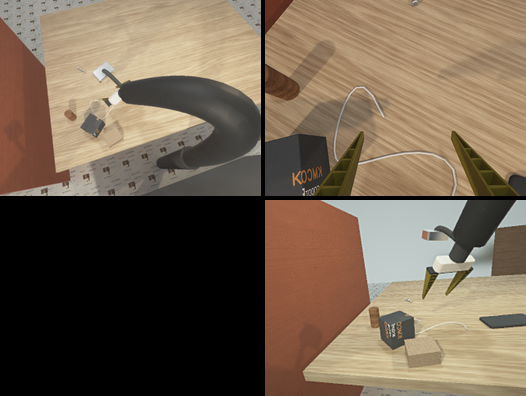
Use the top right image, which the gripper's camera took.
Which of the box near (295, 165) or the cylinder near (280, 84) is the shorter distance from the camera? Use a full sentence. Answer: Weighing the box near (295, 165) against the cylinder near (280, 84) for camera distance, the nearer is the box.
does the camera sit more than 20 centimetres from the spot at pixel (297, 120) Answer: Yes.
